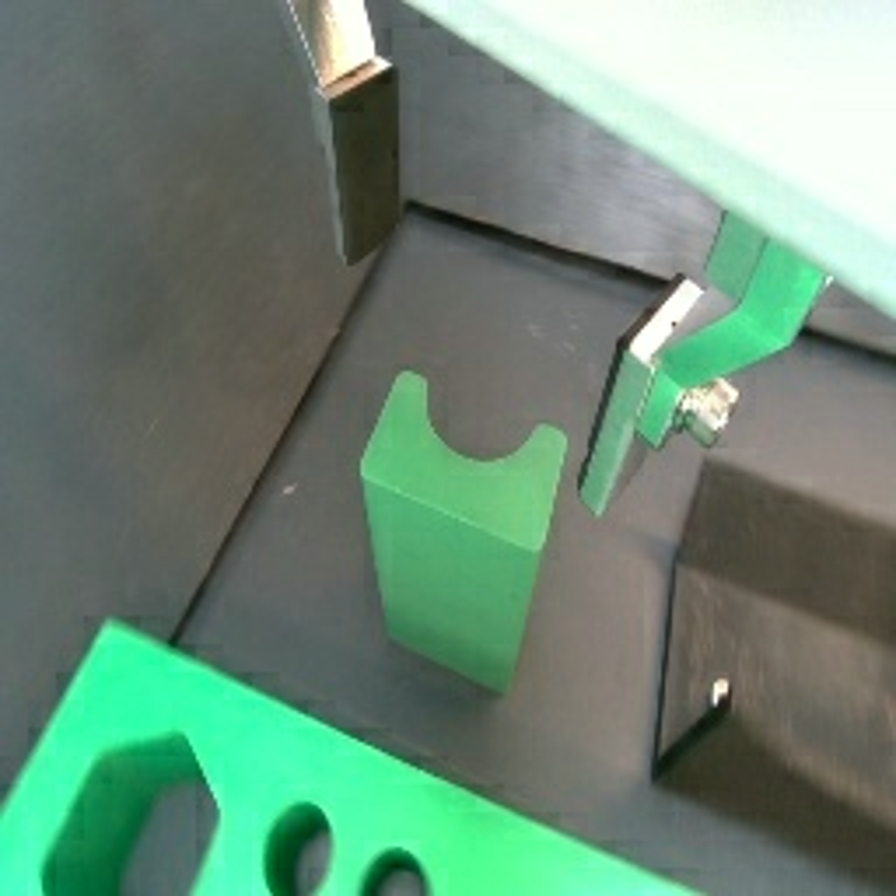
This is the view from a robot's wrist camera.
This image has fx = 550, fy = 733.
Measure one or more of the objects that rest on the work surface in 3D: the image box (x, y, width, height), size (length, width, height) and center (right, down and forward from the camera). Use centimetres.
1. green block: [360, 371, 207, 322], [5.8, 3.6, 10.0], [0.4, 3.3, 21.3] cm

